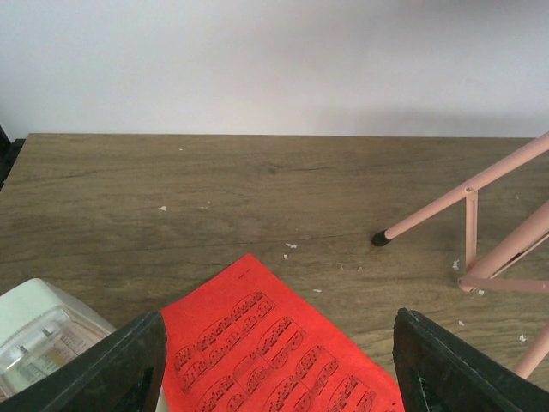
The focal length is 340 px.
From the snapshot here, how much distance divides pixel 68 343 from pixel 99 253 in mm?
254

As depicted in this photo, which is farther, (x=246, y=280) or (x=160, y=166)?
(x=160, y=166)

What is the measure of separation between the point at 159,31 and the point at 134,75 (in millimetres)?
77

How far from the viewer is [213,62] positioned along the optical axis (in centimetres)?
49.1

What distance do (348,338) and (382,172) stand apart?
30.5 centimetres

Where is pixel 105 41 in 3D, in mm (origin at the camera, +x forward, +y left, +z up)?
(446, 232, 224)

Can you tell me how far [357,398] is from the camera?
339mm

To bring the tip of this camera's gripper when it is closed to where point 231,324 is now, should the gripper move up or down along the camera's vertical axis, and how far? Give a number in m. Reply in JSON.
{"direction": "down", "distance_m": 0.094}

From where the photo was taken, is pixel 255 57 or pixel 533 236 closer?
pixel 533 236

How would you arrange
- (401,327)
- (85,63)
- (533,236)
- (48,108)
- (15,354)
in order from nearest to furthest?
(401,327), (15,354), (533,236), (85,63), (48,108)

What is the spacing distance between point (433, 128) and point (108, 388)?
0.709 meters

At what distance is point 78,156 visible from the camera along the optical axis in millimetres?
509

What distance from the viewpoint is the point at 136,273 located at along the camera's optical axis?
399 millimetres

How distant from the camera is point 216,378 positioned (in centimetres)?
33.3

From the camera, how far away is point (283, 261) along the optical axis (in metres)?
0.437

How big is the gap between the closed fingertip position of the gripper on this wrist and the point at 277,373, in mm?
286

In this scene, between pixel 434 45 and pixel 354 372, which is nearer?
pixel 354 372

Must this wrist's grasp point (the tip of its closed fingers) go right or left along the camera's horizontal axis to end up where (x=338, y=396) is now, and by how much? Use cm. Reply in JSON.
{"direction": "right", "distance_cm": 6.1}

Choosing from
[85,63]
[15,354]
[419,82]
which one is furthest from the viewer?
[419,82]

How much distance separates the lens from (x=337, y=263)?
0.446 metres

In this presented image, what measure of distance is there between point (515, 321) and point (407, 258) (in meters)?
0.150

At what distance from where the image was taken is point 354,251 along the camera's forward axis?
0.463 m

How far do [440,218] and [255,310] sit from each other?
0.329 m

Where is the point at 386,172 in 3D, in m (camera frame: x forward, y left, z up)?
(0.580, -0.187, 0.064)

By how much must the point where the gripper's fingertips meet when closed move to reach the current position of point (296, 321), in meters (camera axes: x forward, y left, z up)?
(0.291, -0.021, -0.094)

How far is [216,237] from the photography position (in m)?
0.447

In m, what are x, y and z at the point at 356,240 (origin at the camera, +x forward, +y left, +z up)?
(0.475, -0.111, -0.045)
